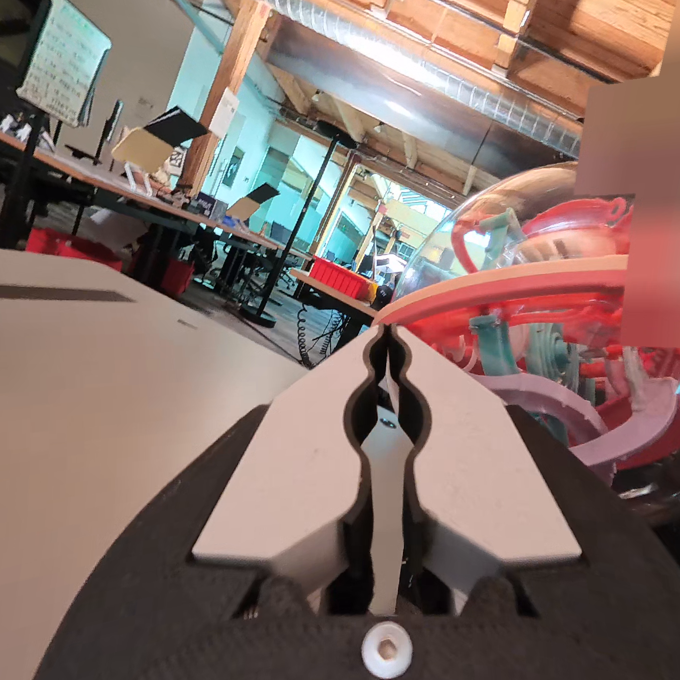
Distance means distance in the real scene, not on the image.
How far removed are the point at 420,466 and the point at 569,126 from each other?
431.9 centimetres

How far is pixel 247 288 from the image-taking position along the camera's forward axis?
5.03 m

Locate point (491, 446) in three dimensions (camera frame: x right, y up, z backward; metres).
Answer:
(0.032, -0.022, -0.079)

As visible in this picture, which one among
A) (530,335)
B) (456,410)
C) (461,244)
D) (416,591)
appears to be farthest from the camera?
(416,591)

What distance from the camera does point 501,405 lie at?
0.295 feet

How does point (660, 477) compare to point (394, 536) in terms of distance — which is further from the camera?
point (394, 536)

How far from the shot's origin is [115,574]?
2.50 inches

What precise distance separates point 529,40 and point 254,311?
123.27 inches

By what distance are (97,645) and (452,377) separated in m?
0.08

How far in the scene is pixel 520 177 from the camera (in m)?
0.16

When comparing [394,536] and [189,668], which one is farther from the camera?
[394,536]

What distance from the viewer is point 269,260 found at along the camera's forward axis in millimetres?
4956

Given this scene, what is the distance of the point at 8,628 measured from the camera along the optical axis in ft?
0.68

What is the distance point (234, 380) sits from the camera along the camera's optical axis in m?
0.63

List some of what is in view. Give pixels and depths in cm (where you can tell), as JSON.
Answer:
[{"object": "maze ball", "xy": [559, 358], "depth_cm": 12.8}, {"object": "salmon ring", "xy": [507, 290]}, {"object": "grey table", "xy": [39, 384], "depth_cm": 41.8}]

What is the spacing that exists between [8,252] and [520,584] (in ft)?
2.96

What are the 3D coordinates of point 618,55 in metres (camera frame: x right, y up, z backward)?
(2.372, 2.385, -3.323)

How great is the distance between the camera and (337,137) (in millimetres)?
3890
